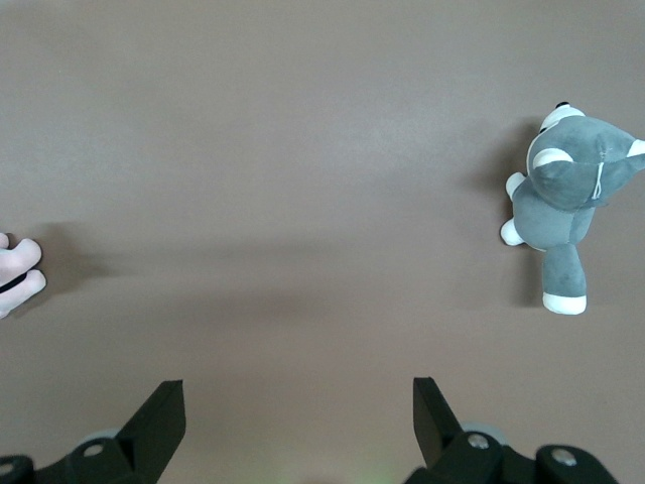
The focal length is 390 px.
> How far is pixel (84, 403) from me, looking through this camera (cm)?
approx. 69cm
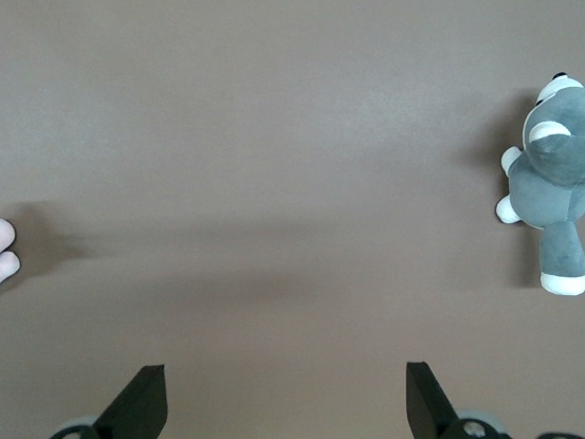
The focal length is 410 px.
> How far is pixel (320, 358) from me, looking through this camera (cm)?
approx. 66cm
